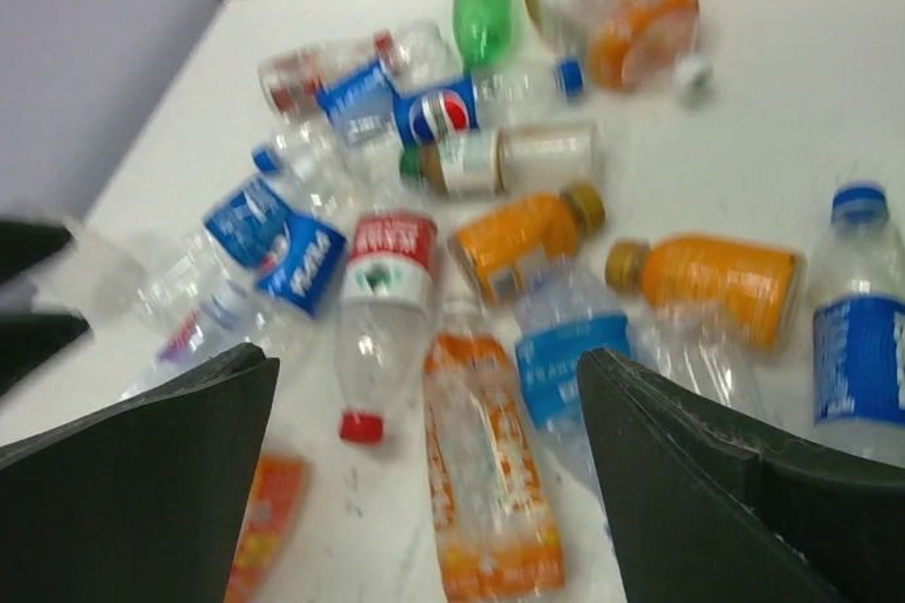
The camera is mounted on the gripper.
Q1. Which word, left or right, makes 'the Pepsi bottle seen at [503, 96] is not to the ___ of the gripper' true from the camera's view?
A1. left

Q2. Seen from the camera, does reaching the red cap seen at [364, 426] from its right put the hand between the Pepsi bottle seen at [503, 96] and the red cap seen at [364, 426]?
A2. yes

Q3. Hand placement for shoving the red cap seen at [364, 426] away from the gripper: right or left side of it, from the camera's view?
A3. right

